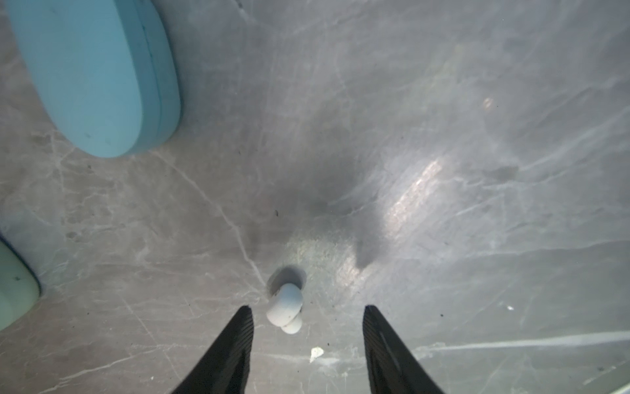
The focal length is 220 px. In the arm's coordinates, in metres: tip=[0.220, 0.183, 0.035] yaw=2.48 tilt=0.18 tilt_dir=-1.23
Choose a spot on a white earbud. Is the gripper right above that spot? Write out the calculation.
White earbud: at (285, 307)
Where the gripper would land: (312, 276)
Offset right in the picture ≈ -0.012 m
Offset up in the picture ≈ -0.008 m
Picture right, in the arm's axes = (cos(yaw), sin(yaw)) = (cos(2.48), sin(2.48)) = (-0.789, 0.614)
Picture up, in the arm's axes = (-sin(yaw), cos(yaw)) = (-0.614, -0.789)
Move = offset right × picture right + offset up × picture up = -0.012 × (-0.789, 0.614) + (-0.008) × (-0.614, -0.789) = (0.014, -0.001) m
Goal = tip + move = (0.220, 0.183) + (0.014, -0.001) = (0.234, 0.182) m
Distance to move = √(0.014² + (-0.001)²) = 0.014 m
Lined up (within 0.02 m)? 0.014 < 0.02, so yes
